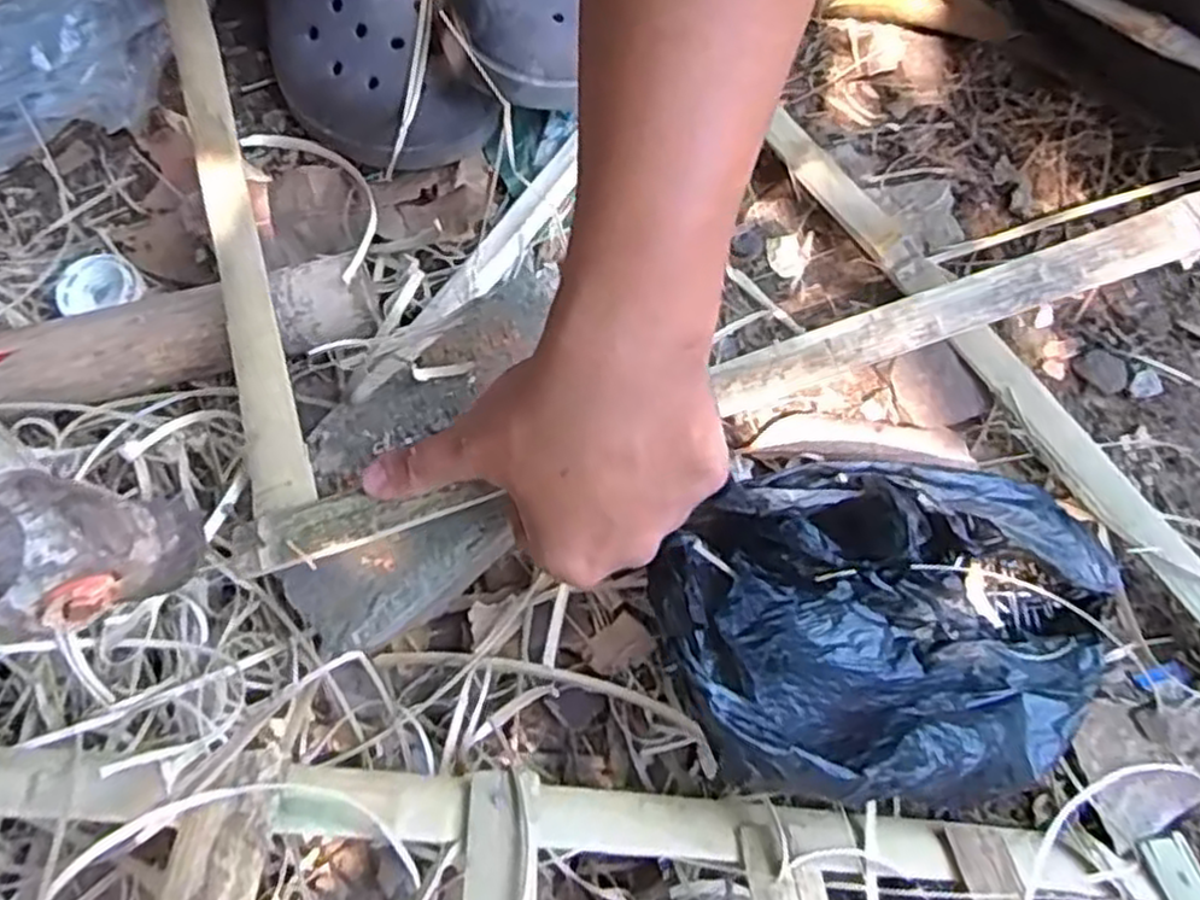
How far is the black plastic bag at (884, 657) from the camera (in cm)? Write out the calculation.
Edge pixels: (645, 586), (1123, 586)
Physical size: about 20.0 cm
Size in the image = 1123 - 645 = 478 px
Focal length: about 860 px
Distance = focal length * physical size / size in the image = 860 * 20.0 / 478 = 36.0 cm
